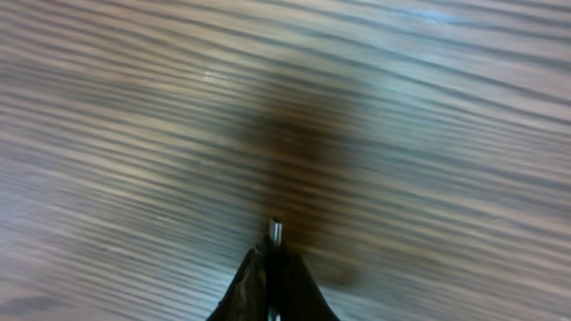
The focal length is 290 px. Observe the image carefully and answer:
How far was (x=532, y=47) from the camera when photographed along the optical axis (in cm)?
8.7

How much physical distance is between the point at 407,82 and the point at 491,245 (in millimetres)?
61

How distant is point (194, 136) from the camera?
104mm

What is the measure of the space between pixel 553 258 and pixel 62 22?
189mm

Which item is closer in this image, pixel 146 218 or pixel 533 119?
pixel 533 119

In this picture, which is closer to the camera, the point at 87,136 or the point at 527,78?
the point at 527,78

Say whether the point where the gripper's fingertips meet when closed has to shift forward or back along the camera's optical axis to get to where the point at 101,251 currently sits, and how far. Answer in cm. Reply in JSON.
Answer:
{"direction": "forward", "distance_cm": 2.0}

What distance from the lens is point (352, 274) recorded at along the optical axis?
0.103 meters

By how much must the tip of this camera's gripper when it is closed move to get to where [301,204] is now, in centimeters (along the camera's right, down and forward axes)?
(0.7, -1.9, 0.7)

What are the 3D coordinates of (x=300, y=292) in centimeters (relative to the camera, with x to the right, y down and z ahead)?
(0.4, 3.0, 6.5)

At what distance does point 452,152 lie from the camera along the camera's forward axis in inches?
3.69

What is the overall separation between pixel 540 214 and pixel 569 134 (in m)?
0.026

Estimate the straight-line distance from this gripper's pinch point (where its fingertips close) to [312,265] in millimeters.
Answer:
15

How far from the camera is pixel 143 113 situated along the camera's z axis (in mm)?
106

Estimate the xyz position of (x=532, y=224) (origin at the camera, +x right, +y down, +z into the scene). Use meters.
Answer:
(0.081, 0.021, 0.093)

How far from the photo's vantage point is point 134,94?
0.106 m

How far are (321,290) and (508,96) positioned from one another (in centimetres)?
8.9

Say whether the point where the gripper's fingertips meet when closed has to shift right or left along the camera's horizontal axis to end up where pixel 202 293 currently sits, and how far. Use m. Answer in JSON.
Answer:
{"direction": "left", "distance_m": 0.031}

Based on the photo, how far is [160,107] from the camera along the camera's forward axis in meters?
0.105

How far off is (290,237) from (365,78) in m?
0.060

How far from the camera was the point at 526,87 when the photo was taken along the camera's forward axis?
8.8 cm

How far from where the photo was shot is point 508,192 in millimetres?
93

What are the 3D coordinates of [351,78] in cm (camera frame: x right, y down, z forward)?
(2.2, -2.7, 9.5)
